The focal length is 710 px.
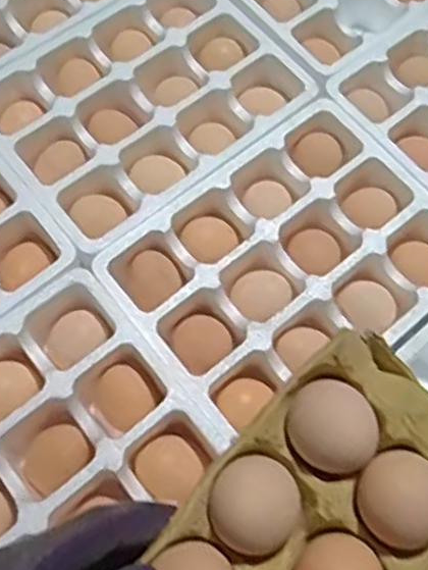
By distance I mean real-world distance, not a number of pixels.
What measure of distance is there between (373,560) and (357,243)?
10.36 inches

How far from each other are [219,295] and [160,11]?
0.961ft

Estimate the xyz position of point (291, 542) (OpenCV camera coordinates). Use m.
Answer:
(0.036, 0.116, 0.341)

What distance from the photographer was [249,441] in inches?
13.51

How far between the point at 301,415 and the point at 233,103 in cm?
31.8

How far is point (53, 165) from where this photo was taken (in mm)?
582

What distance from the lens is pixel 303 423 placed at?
34.6 cm

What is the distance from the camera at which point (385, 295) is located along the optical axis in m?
0.548

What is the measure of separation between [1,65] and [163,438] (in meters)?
0.328

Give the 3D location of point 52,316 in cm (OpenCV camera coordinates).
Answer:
(-11.9, 2.2, 53.2)

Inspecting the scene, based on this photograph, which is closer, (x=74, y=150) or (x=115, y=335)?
(x=115, y=335)

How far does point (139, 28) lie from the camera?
0.616 m

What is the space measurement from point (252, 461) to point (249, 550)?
37mm

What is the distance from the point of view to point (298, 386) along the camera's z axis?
1.156 feet

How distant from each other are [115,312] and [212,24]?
0.910 feet

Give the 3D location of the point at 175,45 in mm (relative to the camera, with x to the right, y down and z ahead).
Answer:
(-33, -206, 591)

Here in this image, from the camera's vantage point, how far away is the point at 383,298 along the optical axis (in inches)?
21.58

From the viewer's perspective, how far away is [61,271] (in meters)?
0.520

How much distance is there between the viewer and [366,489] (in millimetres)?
335

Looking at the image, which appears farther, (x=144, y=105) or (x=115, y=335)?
(x=144, y=105)
